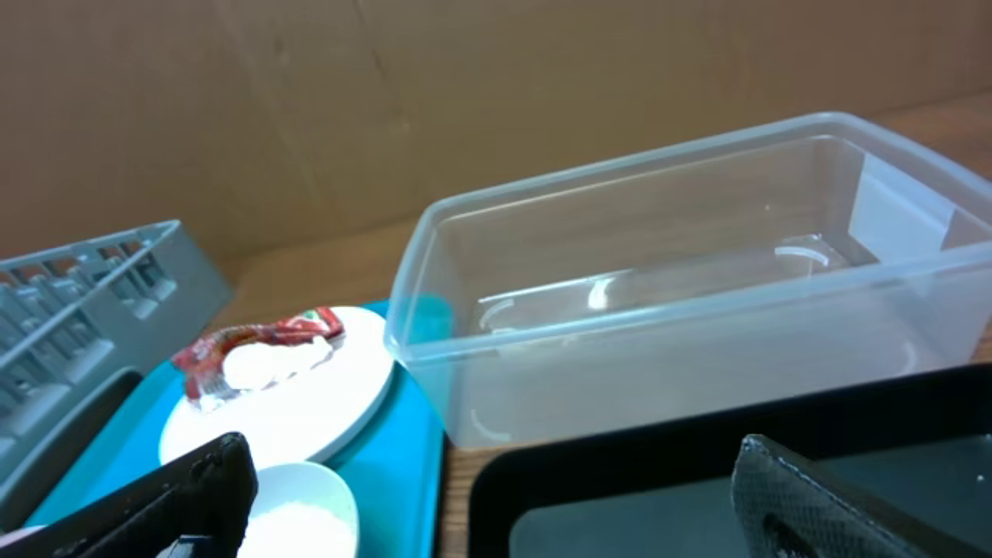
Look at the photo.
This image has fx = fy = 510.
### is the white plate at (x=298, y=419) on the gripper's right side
no

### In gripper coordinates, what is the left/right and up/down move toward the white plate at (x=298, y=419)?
left by 147 millimeters, then down by 183 millimeters

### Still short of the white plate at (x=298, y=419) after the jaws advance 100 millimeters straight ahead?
yes

